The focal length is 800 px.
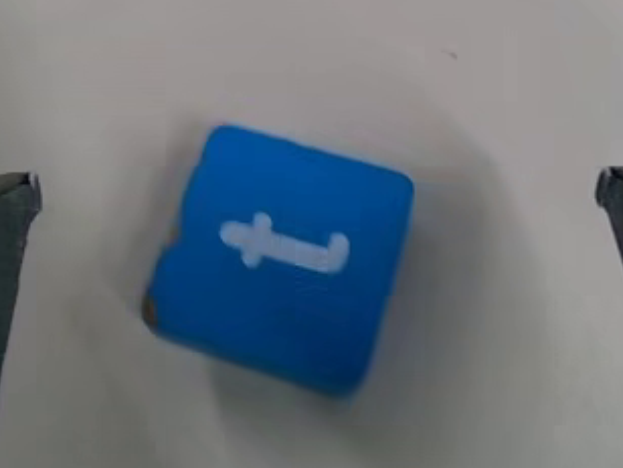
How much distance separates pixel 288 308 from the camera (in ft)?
0.351

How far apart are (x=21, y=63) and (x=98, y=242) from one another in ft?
0.116

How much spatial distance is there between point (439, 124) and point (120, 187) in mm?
52

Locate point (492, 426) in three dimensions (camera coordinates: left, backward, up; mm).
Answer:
(-25, -114, -26)

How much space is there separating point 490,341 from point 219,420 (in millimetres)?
40

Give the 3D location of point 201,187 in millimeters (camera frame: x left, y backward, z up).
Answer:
(15, -111, 7)

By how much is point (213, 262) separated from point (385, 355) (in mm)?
29

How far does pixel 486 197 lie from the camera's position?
0.125 m

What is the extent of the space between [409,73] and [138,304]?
0.187 feet

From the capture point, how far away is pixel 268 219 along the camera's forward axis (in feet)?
0.359

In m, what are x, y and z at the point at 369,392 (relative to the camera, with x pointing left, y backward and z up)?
(-0.008, -0.116, -0.022)

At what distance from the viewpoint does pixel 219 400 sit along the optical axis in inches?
4.55

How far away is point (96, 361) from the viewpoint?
11.6 cm

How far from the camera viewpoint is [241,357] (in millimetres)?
107

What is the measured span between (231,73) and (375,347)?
50mm

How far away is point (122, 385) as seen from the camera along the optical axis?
0.377ft

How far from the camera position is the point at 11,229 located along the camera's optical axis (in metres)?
0.092

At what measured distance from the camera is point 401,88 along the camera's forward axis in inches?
5.14
